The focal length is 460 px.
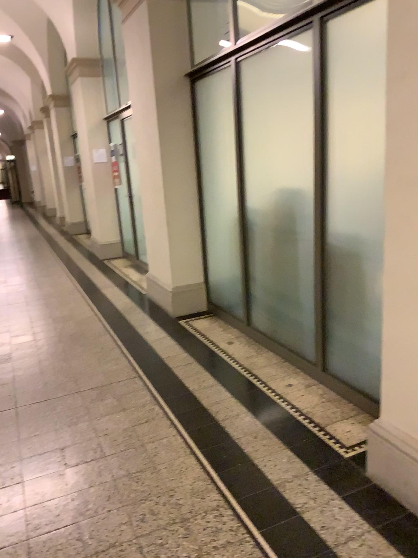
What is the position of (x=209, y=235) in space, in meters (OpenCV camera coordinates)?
(0.01, -0.35, 4.32)

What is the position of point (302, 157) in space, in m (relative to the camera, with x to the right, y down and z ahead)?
(0.57, -0.70, 2.80)

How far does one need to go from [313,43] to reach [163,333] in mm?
2541

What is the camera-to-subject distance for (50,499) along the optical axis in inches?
82.1

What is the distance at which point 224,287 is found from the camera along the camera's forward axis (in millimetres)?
4227

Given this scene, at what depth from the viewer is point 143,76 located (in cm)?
407

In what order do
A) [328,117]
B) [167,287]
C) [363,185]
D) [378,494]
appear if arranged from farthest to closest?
[167,287] → [328,117] → [363,185] → [378,494]

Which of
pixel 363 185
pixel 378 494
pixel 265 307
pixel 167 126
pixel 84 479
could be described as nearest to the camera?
pixel 378 494

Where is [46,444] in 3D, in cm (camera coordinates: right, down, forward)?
(-88, 93, 250)

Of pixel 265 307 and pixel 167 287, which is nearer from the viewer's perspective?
pixel 265 307

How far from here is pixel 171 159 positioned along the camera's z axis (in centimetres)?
425

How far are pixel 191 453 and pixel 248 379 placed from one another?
866 millimetres

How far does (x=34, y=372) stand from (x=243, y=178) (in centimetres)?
213

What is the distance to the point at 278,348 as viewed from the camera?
3482 mm

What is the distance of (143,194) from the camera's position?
4496 millimetres

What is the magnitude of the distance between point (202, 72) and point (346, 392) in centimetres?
278

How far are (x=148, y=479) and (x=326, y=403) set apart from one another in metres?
1.15

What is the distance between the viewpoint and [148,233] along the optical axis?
4602 mm

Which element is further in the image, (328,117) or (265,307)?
(265,307)

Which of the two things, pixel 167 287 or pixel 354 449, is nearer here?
pixel 354 449

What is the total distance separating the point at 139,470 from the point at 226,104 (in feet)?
8.75

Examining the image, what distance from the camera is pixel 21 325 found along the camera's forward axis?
4445 mm

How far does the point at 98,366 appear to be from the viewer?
3475mm
